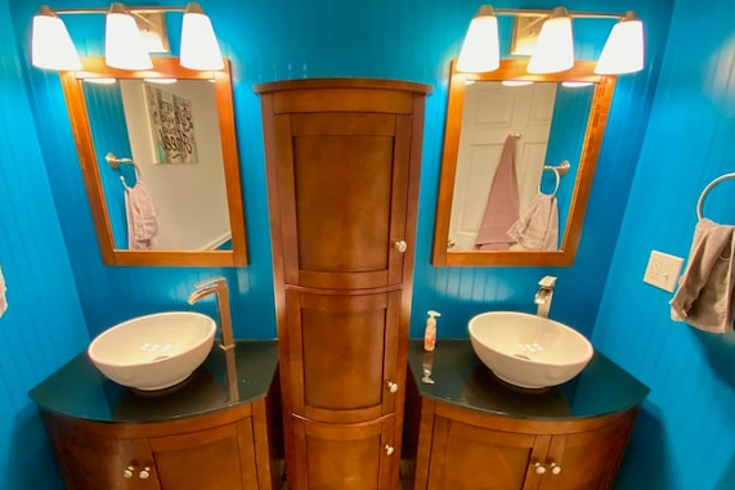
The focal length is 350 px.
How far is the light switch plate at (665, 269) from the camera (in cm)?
128.1
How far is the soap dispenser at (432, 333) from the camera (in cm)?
153.7
